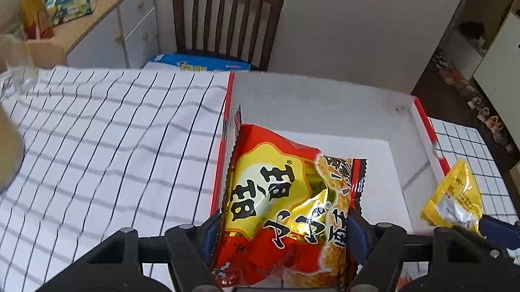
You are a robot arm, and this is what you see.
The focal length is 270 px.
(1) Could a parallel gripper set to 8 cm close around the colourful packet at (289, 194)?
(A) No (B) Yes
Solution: B
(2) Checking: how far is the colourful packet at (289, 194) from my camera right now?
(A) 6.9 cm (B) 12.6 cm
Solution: B
